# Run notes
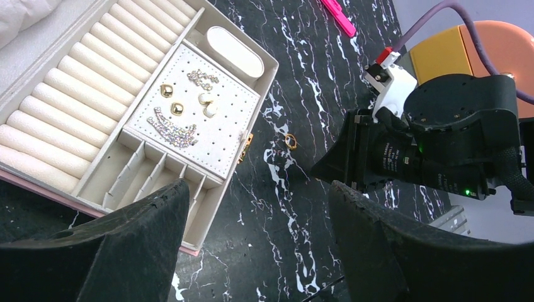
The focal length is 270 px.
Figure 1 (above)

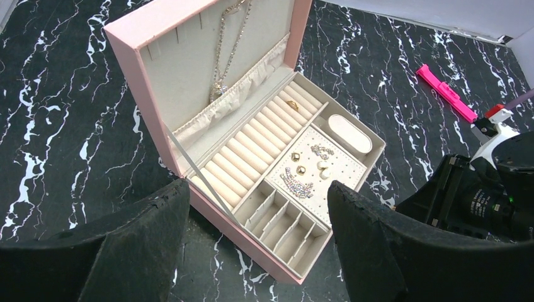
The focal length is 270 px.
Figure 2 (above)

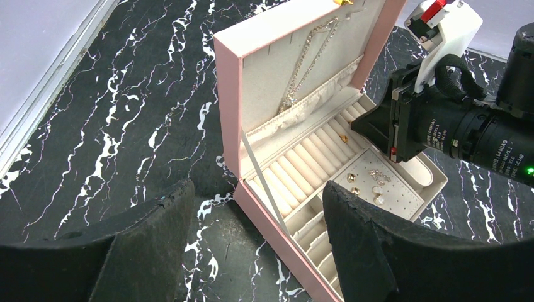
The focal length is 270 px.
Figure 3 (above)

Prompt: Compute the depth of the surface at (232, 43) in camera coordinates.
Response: Roughly 6.7 in.

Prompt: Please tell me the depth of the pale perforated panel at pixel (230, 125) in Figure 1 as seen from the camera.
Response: Roughly 10.6 in.

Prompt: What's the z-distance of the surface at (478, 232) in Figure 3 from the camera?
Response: Roughly 17.1 in.

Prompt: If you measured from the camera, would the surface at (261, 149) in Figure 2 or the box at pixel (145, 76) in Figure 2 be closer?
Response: The box at pixel (145, 76) in Figure 2.

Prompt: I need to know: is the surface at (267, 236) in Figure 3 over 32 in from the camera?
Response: No.

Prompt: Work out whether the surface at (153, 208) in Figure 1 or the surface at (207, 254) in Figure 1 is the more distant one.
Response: The surface at (207, 254) in Figure 1.

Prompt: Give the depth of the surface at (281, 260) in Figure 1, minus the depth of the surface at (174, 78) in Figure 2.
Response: 5.7 in.

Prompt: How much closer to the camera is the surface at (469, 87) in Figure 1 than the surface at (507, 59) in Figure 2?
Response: 20.1 in.

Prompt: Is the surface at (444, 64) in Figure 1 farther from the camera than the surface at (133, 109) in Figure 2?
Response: Yes.

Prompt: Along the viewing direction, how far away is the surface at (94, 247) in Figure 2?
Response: Roughly 2.6 in.

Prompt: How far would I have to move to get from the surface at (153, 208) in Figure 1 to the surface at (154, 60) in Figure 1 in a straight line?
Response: Roughly 7.7 in.

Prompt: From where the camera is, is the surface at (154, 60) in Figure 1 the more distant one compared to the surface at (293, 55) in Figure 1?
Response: No.

